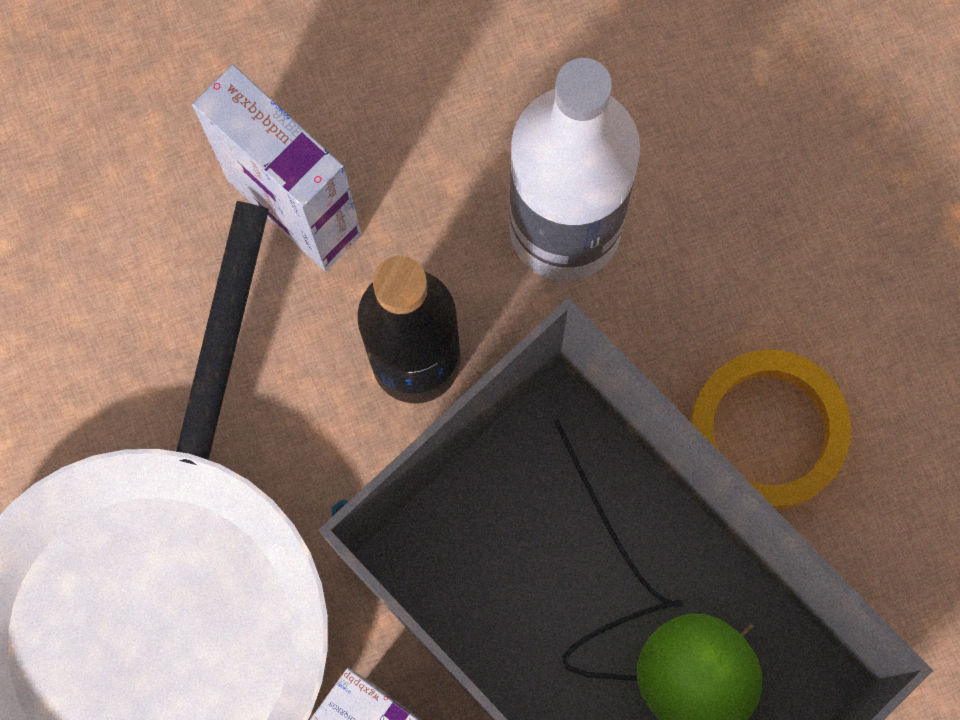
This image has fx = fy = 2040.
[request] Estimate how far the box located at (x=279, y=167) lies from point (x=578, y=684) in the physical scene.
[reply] Approx. 0.39 metres
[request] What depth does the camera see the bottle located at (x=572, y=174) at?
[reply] Approx. 1.17 metres
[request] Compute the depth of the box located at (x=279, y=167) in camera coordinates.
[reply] Approx. 1.22 metres
